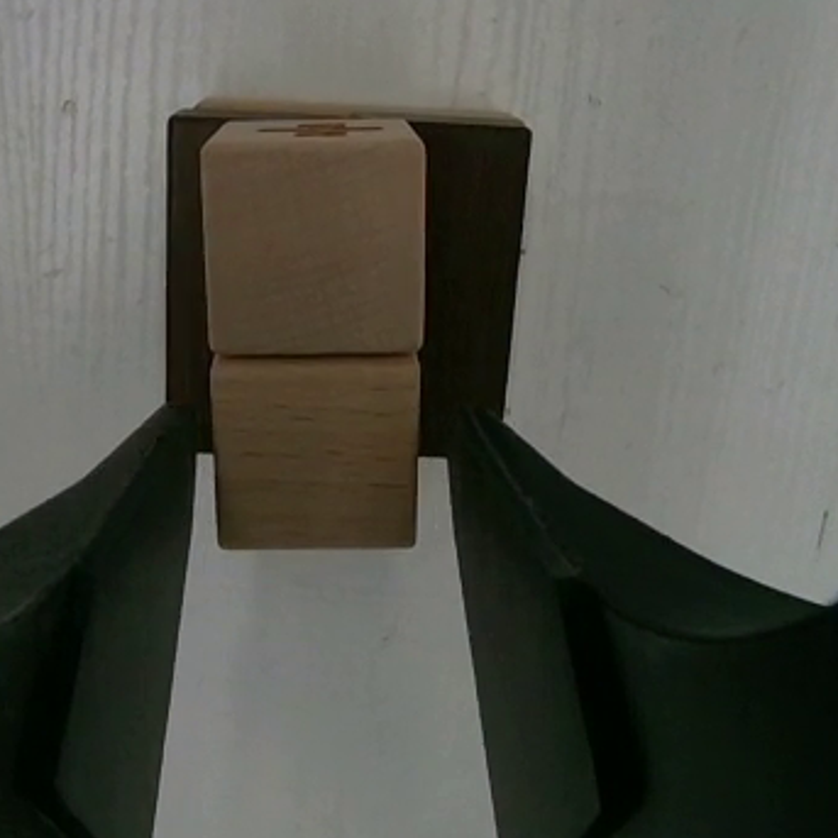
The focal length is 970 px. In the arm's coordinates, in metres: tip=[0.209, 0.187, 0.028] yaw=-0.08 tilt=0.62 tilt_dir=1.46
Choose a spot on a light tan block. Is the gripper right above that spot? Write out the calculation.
Light tan block: pixel (311, 333)
Spot straight below the gripper: (330, 401)
Offset right in the picture ≈ -0.003 m
Offset up in the picture ≈ 0.015 m
Picture right, in the arm's axes = (cos(yaw), sin(yaw)) = (cos(-0.08), sin(-0.08)) = (0.997, -0.080)
Picture up, in the arm's axes = (-sin(yaw), cos(yaw)) = (0.080, 0.997)
Move = offset right · picture right + offset up · picture up = -0.003 · (0.997, -0.080) + 0.015 · (0.080, 0.997) = (-0.002, 0.015) m
Goal = tip + move = (0.209, 0.187) + (-0.002, 0.015) = (0.207, 0.202) m
Length of the move = √((-0.002)² + 0.015²) = 0.015 m
Lined up (within 0.02 m)? 0.015 < 0.02, so yes
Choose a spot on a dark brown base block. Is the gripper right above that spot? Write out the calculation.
Dark brown base block: pixel (475, 272)
Spot straight below the gripper: (330, 401)
Offset right in the picture ≈ 0.024 m
Offset up in the picture ≈ 0.016 m
Picture right, in the arm's axes = (cos(yaw), sin(yaw)) = (cos(-0.08), sin(-0.08)) = (0.997, -0.080)
Picture up, in the arm's axes = (-sin(yaw), cos(yaw)) = (0.080, 0.997)
Move = offset right · picture right + offset up · picture up = 0.024 · (0.997, -0.080) + 0.016 · (0.080, 0.997) = (0.025, 0.014) m
Goal = tip + move = (0.209, 0.187) + (0.025, 0.014) = (0.234, 0.201) m
Length of the move = √(0.025² + 0.014²) = 0.029 m
Lined up (within 0.02 m)? 0.029 ≥ 0.02, so no
